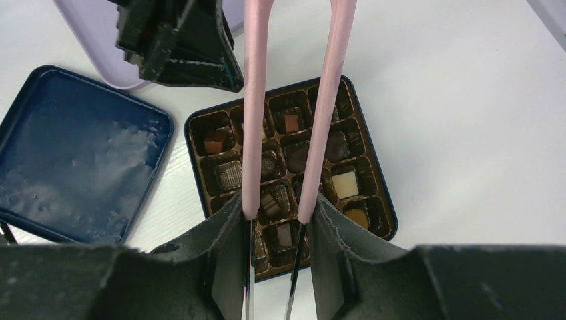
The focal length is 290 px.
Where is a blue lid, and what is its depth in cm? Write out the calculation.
Position in the image: (85, 136)
Edge pixels: (41, 236), (104, 85)
Size in the image = √((104 − 41)² + (236 − 85)²) = 164 px
Real size ≈ 19.3 cm
Depth = focal length × real size / size in the image = 290 × 19.3 / 164 = 34.1 cm
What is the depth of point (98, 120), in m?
0.348
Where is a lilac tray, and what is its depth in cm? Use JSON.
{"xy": [91, 16], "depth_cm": 36.2}
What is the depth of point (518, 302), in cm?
3.0
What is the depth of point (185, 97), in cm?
35.5
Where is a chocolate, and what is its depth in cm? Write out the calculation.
Position in the image: (215, 139)
Edge pixels: (215, 130), (215, 153)
Size in the image = 153 − 130 = 23 px
Real size ≈ 2.6 cm
Depth = focal length × real size / size in the image = 290 × 2.6 / 23 = 32.8 cm
